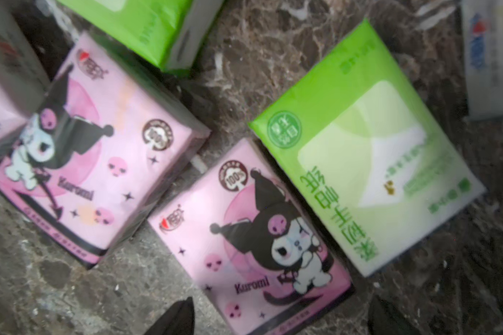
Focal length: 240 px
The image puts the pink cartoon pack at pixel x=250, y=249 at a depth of 9 cm.
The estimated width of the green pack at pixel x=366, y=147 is 5 cm.
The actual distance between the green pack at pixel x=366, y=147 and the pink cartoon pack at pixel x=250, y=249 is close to 6 cm.
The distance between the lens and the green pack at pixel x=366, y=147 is 9 cm.
